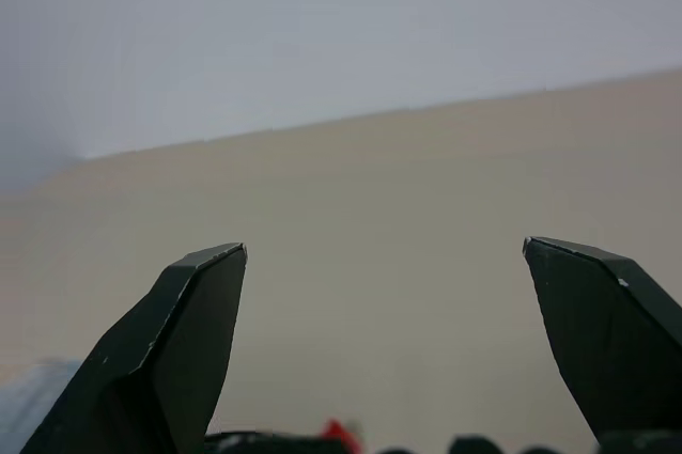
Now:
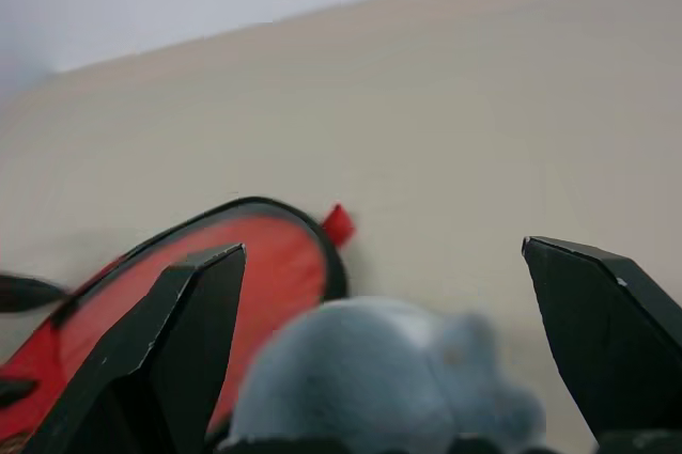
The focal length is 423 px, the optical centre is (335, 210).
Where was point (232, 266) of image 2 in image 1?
on the gripper
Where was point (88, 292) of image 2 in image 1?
out of view
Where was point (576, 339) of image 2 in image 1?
on the gripper
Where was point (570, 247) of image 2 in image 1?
on the gripper
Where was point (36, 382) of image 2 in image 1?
out of view
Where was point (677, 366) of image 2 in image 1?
on the gripper
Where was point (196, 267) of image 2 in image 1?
on the gripper
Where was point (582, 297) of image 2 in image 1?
on the gripper
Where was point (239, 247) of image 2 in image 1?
on the gripper
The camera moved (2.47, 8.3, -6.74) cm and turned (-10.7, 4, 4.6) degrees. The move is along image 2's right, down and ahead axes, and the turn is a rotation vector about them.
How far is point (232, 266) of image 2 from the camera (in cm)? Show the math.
Same point in image 1: it moves with the camera, so can't triangulate
Depth by eye ≈ 9.6 cm
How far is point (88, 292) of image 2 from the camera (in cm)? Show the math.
Same point in image 1: out of view, so can't triangulate
Depth by eye ≈ 27.4 cm
